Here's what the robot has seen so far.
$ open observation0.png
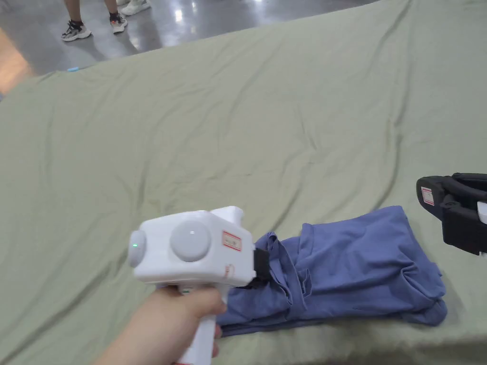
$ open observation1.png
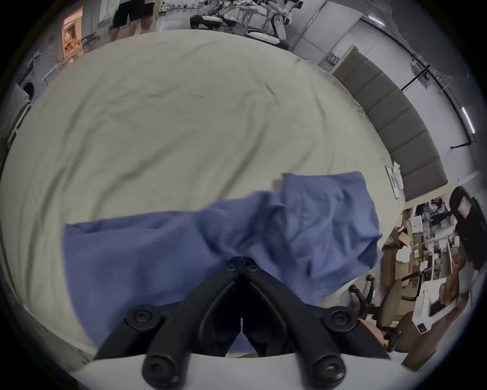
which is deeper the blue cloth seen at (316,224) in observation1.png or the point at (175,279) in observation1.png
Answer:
the blue cloth seen at (316,224) in observation1.png
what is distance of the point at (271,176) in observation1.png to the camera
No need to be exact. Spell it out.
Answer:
eighteen centimetres
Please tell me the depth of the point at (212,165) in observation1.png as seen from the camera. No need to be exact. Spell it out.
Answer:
sixteen centimetres
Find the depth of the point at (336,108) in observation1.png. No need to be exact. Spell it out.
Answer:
forty centimetres
